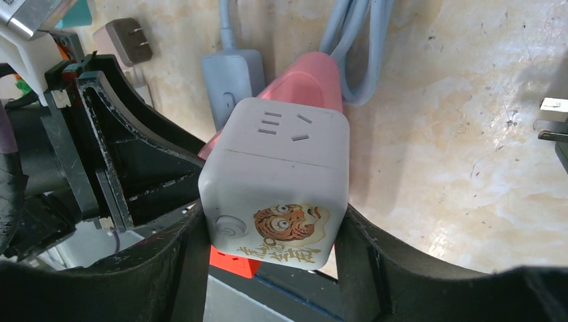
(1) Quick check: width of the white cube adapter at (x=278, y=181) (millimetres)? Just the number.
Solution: 54
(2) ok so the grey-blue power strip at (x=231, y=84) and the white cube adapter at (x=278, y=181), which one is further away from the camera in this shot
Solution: grey-blue power strip
